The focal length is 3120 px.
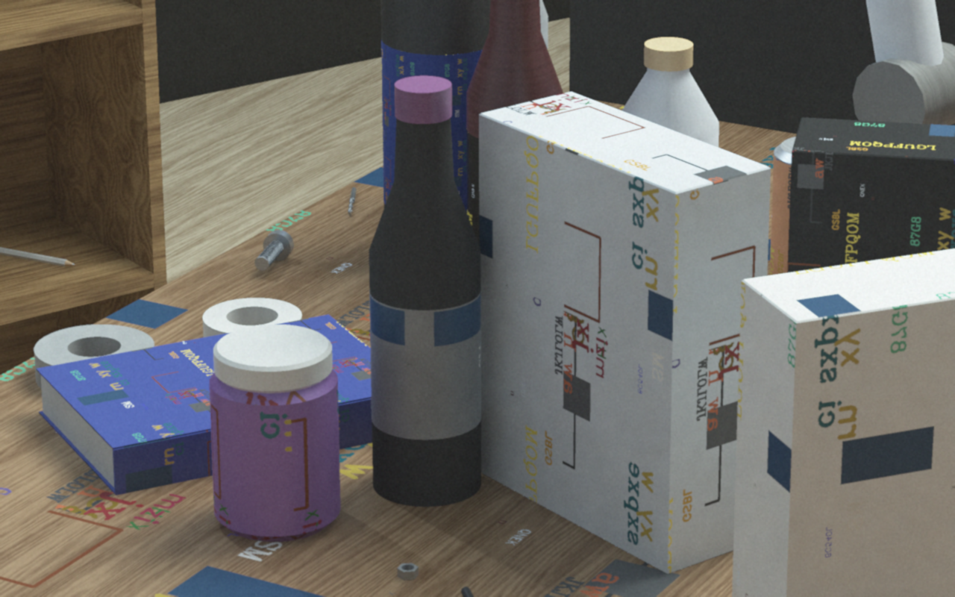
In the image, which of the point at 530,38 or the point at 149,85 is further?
the point at 149,85

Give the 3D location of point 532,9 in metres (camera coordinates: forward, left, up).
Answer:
(1.900, -0.033, 0.176)

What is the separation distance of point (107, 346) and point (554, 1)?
130.61 inches

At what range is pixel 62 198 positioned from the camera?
3.362 m

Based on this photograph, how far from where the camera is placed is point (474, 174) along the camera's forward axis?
6.342ft

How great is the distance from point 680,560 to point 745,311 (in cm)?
20.0

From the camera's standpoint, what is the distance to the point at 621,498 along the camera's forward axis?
163.4cm

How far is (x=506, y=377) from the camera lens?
1694mm

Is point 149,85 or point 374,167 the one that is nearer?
point 149,85

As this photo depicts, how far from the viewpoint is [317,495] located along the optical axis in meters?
1.649

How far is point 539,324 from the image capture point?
165.9 centimetres

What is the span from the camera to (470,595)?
158.5 cm

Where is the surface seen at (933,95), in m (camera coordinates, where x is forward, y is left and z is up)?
(1.966, -0.288, 0.128)

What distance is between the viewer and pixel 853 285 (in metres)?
1.461

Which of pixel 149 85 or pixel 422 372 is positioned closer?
pixel 422 372

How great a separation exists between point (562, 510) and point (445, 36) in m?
0.401

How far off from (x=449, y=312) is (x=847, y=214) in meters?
0.248
